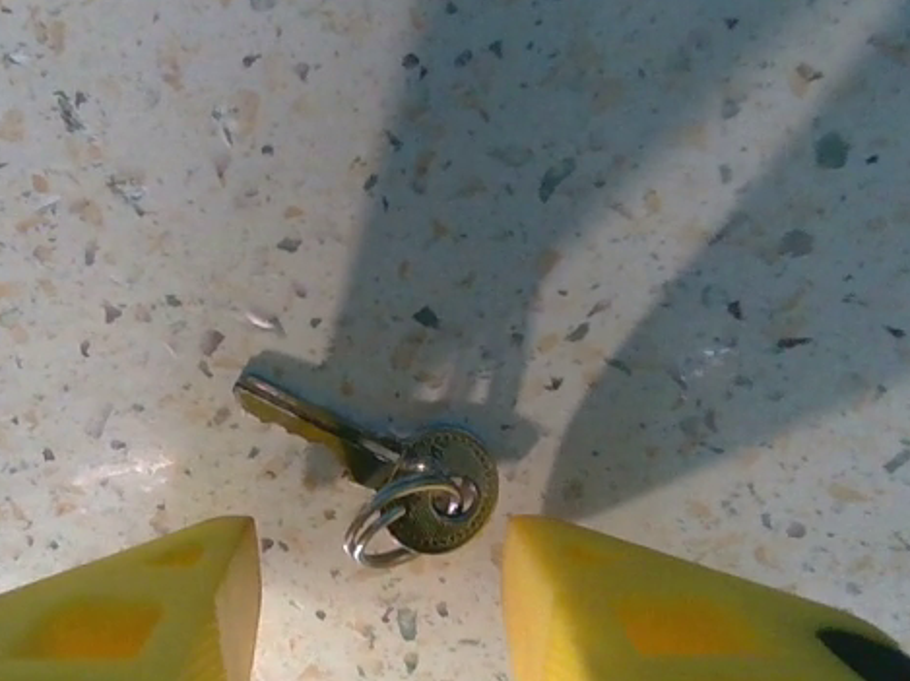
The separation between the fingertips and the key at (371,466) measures 11 mm.
